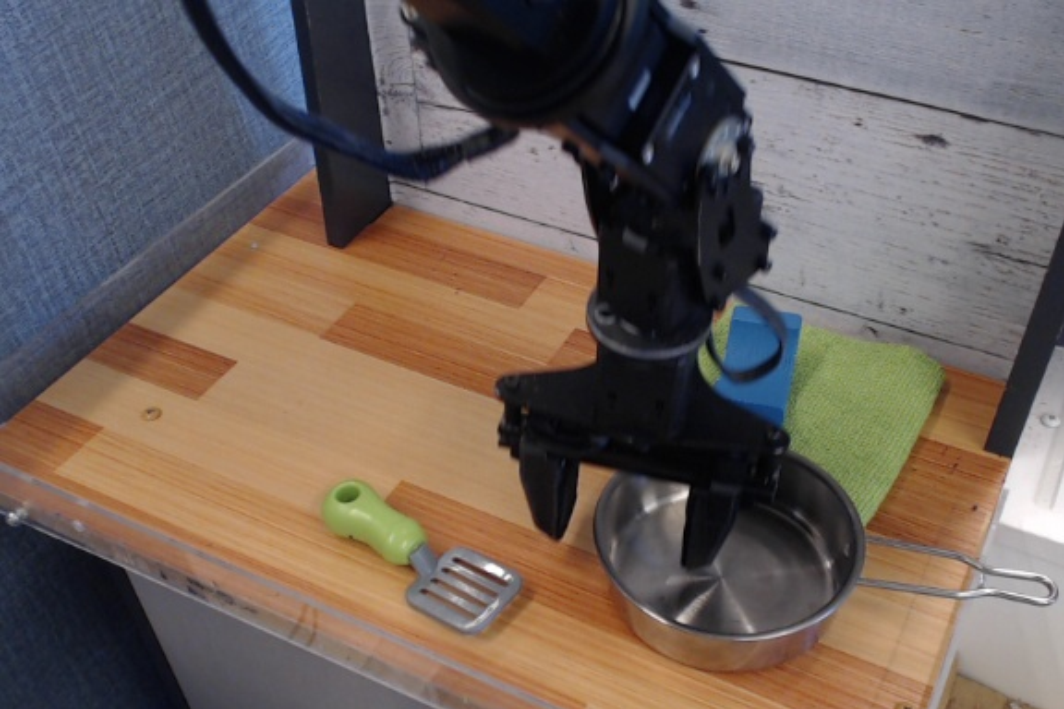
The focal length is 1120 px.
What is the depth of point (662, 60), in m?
0.266
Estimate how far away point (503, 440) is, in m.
0.407
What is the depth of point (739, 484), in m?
0.384
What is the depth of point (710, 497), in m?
0.387
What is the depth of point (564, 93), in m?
0.232
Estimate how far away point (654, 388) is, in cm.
36.2
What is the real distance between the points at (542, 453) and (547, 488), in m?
0.017
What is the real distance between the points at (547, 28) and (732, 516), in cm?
21.2
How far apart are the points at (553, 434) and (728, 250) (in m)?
0.104
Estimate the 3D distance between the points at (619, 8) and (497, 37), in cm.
2.7
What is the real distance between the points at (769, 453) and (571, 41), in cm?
18.5
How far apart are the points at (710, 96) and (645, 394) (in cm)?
11.1
